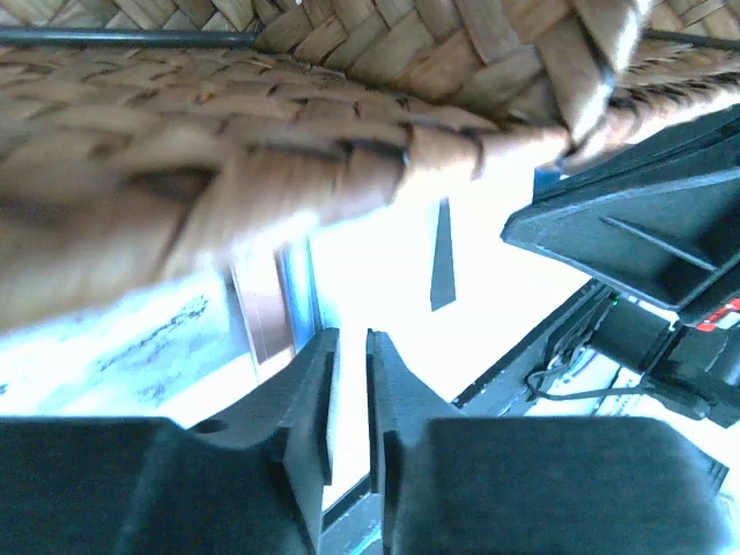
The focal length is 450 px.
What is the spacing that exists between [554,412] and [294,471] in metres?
0.527

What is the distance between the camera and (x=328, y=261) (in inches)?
5.86

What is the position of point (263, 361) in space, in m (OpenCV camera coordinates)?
(-0.037, 0.026, 0.150)

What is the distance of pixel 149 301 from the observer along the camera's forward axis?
0.375 ft

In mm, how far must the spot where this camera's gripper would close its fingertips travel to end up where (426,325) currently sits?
79

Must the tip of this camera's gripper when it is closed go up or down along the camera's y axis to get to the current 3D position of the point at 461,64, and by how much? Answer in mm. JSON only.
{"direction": "up", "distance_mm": 50}

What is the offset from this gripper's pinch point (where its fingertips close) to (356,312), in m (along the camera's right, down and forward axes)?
(0.000, -0.008, 0.023)

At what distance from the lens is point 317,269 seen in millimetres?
146

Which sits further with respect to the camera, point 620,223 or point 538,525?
point 620,223

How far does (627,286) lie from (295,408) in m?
0.158

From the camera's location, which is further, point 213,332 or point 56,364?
point 213,332

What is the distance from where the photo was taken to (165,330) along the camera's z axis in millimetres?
121

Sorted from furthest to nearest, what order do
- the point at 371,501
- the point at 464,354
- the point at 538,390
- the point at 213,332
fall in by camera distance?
the point at 538,390 → the point at 371,501 → the point at 464,354 → the point at 213,332

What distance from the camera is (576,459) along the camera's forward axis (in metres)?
0.032

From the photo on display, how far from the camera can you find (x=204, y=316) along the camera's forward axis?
0.419 feet

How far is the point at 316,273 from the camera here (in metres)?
0.146

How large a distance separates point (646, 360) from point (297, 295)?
40.5 cm

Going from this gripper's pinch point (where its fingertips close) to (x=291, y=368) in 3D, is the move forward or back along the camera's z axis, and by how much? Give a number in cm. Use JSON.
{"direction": "back", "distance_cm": 4.2}

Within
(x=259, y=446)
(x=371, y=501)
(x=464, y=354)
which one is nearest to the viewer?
(x=259, y=446)

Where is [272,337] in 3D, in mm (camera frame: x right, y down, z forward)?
(-33, 17, 147)

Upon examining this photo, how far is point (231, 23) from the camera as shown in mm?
94

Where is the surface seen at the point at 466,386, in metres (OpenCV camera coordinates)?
(0.063, 0.071, 0.308)

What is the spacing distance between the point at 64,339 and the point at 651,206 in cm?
19.1

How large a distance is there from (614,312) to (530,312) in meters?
0.178

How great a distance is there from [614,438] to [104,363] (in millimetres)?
118

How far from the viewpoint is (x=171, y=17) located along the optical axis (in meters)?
0.087

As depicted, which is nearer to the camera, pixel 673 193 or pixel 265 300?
pixel 265 300
